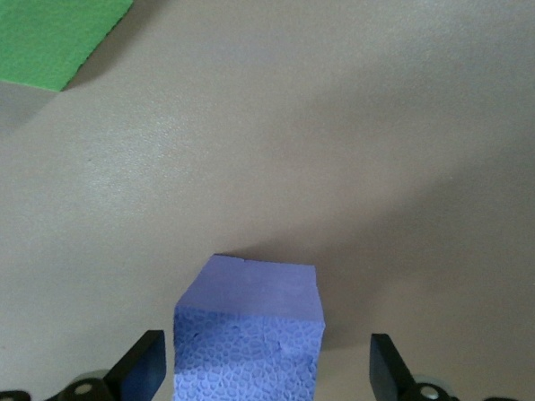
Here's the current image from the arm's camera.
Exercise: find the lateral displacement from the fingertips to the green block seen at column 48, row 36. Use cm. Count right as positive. -8.9
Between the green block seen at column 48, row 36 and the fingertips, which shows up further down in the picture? the fingertips
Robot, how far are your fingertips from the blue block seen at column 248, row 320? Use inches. 1.4
